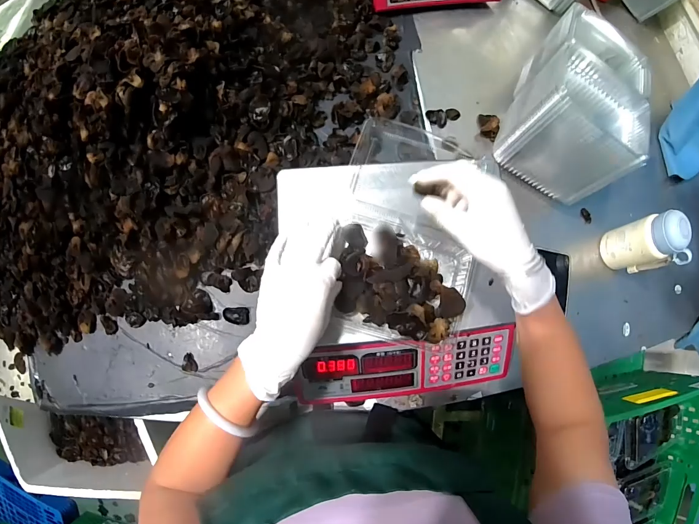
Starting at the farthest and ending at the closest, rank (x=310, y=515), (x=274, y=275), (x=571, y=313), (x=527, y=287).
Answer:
(x=571, y=313) > (x=274, y=275) > (x=527, y=287) > (x=310, y=515)

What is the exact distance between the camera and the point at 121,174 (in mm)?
485

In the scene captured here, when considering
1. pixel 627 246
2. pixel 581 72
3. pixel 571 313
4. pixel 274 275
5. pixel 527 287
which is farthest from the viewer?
pixel 571 313

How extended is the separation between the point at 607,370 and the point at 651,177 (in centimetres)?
45.3

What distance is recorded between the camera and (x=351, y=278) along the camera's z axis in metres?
0.420

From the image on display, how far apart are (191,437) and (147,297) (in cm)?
28.0

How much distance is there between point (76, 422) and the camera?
2.898 feet

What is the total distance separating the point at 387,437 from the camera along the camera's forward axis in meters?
0.413

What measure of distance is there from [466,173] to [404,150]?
261mm

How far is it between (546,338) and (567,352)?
2.9 cm

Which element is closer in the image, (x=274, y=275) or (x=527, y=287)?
(x=527, y=287)

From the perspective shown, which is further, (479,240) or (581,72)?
(581,72)

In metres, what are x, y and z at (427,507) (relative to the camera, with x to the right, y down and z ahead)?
(0.050, 0.175, 0.225)

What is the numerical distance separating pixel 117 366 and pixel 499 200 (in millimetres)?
606

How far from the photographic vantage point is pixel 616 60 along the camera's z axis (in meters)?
0.444

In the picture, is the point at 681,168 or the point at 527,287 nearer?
the point at 527,287

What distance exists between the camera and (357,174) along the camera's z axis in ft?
1.559

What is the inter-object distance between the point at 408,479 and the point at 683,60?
133.6 centimetres

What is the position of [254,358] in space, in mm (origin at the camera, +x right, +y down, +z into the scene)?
(-88, 90, 335)

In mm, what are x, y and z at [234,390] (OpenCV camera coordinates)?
(-110, 122, 334)

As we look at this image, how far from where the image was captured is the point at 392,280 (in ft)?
1.352

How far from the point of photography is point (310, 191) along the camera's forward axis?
46.2 centimetres

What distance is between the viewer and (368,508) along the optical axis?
0.222 meters
